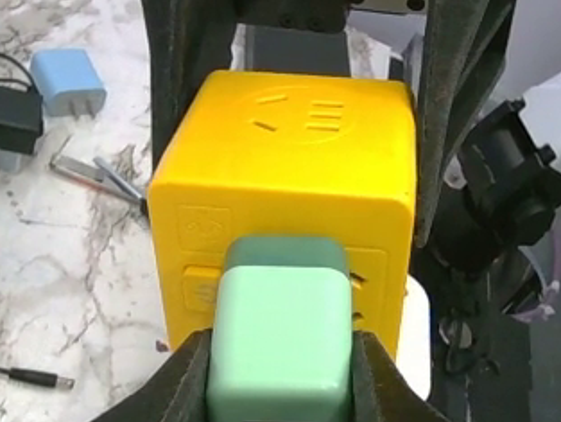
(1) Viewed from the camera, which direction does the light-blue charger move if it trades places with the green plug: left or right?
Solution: Right.
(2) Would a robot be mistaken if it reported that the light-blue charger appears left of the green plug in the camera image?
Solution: No.
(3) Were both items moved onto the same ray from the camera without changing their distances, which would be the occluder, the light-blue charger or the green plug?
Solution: The green plug.
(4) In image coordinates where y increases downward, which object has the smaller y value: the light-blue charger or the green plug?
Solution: The light-blue charger.
